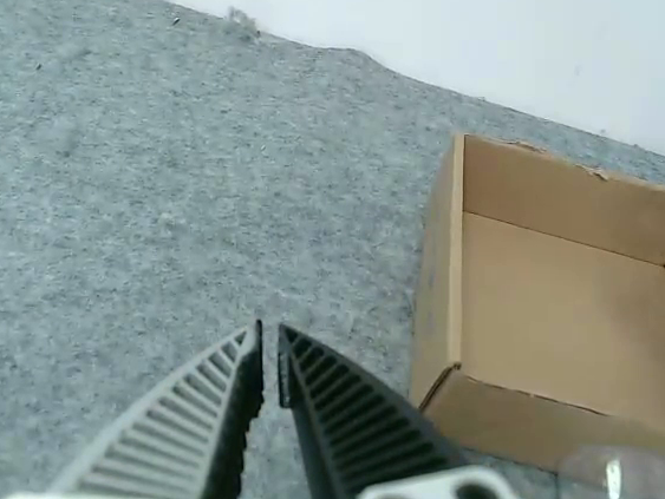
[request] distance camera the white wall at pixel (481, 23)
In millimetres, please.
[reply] 421
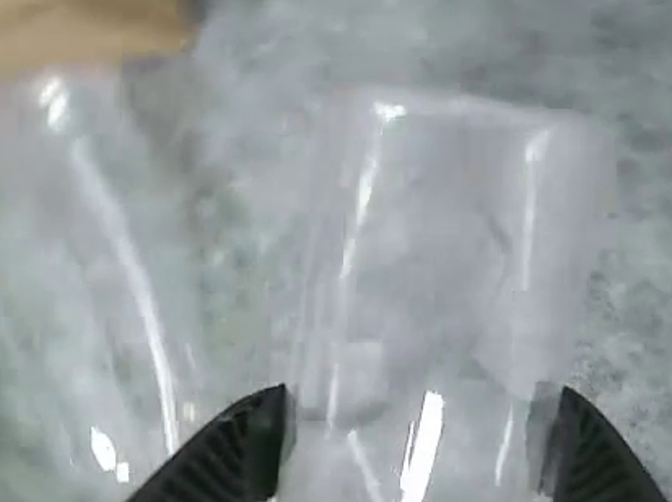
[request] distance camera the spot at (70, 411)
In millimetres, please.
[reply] 211
